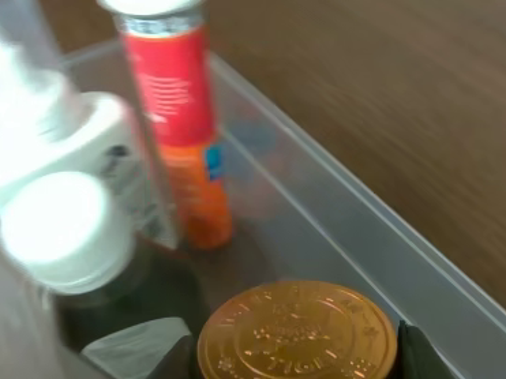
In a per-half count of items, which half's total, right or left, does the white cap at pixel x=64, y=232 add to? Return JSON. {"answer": "left"}
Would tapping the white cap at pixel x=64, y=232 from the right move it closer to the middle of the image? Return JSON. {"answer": "no"}
